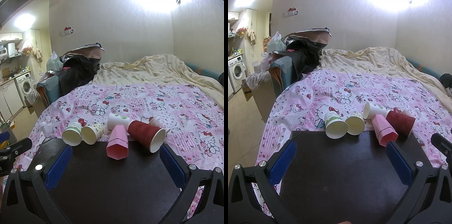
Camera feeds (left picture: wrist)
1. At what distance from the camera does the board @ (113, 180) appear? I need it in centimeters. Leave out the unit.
24.6
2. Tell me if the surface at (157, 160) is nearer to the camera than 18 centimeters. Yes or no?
No
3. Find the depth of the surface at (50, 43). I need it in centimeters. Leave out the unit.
130.7
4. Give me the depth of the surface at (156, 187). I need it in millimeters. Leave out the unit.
209
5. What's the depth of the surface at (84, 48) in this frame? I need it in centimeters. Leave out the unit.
108.6
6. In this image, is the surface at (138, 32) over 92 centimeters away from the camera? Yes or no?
Yes
